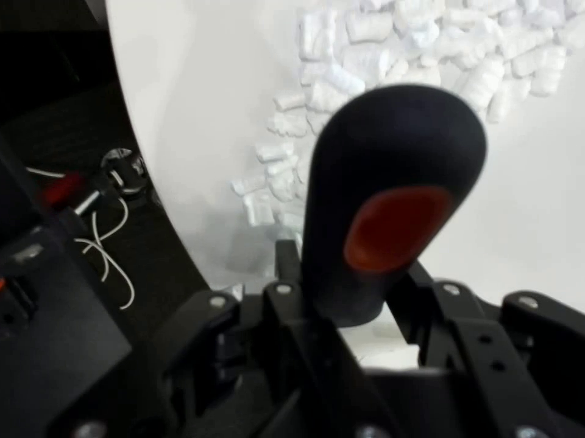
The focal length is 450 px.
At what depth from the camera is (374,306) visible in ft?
0.50

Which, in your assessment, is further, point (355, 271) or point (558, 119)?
point (558, 119)

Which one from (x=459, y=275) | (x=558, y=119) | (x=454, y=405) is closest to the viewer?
(x=454, y=405)

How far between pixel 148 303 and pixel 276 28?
1094 mm

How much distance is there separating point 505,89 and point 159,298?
43.51 inches

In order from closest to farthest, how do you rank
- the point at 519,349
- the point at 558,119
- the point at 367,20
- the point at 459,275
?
the point at 519,349 → the point at 367,20 → the point at 558,119 → the point at 459,275

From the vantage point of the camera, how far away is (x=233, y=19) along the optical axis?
1.002 ft

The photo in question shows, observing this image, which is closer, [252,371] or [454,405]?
[454,405]

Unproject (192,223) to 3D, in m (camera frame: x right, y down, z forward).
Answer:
(-0.082, 0.004, 0.357)

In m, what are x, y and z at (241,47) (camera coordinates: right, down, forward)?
(-0.037, -0.121, 0.312)

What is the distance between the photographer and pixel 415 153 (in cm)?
9.4

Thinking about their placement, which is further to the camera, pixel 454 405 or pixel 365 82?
pixel 365 82

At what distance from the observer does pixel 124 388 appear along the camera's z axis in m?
0.09

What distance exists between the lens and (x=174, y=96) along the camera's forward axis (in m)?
0.32

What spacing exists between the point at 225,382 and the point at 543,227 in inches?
14.00

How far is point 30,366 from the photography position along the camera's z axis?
0.972 feet

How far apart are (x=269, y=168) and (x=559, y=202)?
239 mm

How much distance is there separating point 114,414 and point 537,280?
415 mm

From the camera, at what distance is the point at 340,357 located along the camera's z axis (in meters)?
0.09

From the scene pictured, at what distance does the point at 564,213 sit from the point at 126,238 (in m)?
1.03

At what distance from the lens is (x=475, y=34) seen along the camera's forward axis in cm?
32.2

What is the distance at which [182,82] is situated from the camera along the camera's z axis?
12.48 inches

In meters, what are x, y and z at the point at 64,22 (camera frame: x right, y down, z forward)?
(-0.513, -0.444, 0.972)
